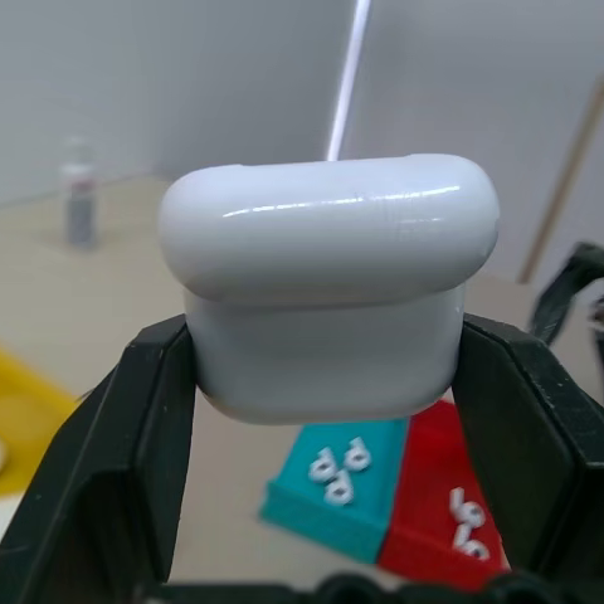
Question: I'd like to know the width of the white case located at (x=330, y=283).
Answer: Roughly 4.6 cm

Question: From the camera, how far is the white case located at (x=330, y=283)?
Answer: Roughly 7.5 cm

